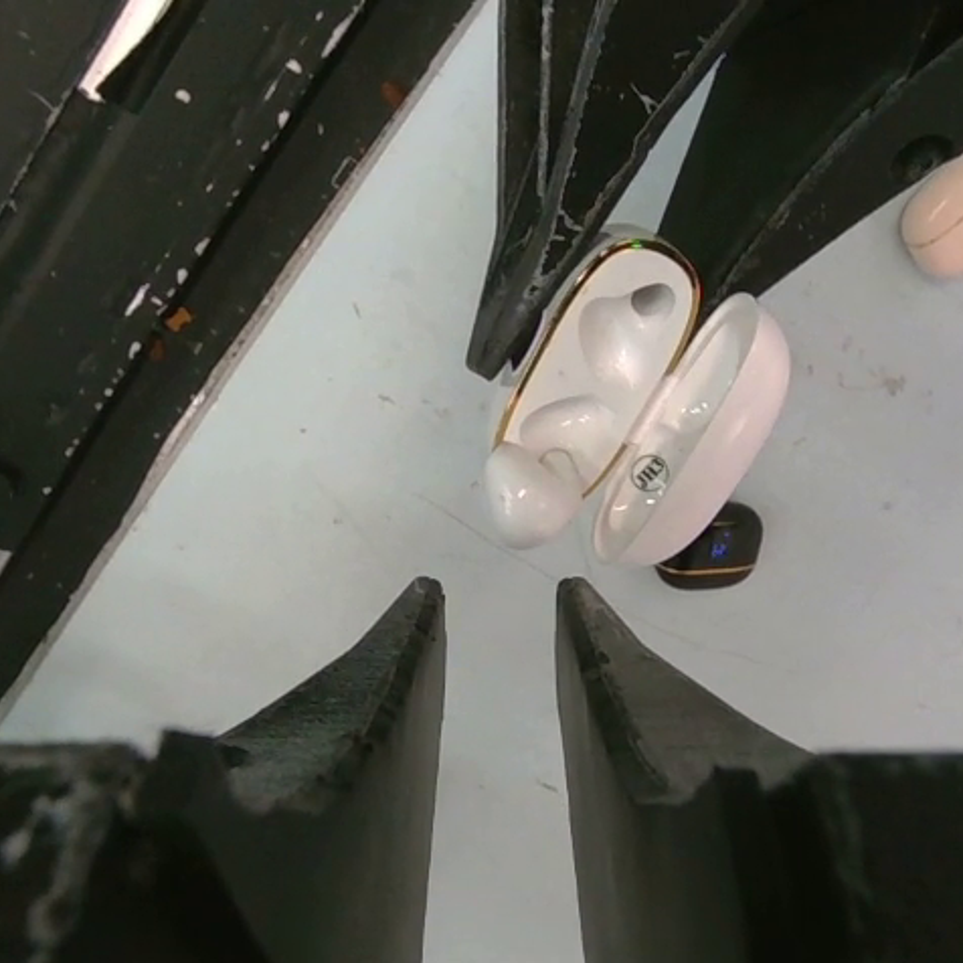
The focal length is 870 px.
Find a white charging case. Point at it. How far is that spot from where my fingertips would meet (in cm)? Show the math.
Where the fingertips would meet: pixel (496, 591), depth ≈ 14.9 cm
White charging case: pixel (692, 379), depth ≈ 15.1 cm
Forward = object depth − fingertip depth = 15.1 − 14.9 = 0.2 cm
Right of the fingertips ≈ 3.4 cm
Down from the fingertips ≈ -3.6 cm
Distance = √(forward² + right² + down²) = √(0.2² + 3.4² + (-3.6)²) = 5.0 cm
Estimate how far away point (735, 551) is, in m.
0.422
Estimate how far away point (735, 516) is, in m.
0.421
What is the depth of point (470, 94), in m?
0.321
